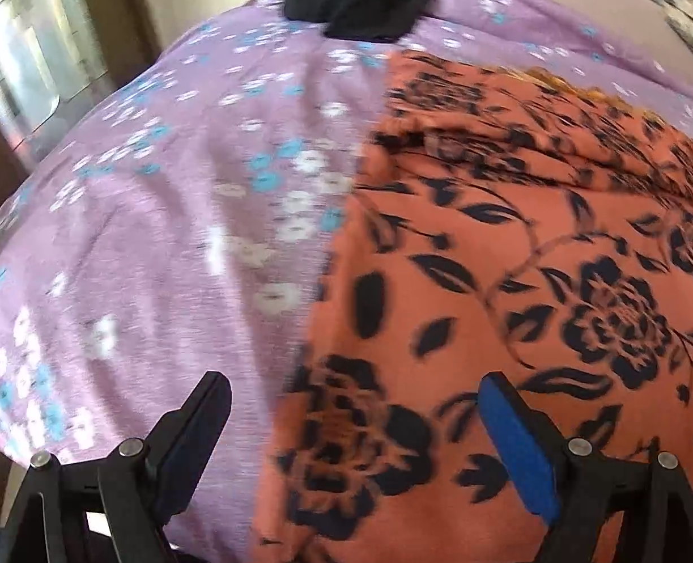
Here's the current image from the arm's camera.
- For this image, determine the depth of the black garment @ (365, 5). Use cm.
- 42.2 cm
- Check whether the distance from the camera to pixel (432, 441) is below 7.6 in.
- Yes
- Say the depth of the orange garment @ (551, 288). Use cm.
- 14.6 cm
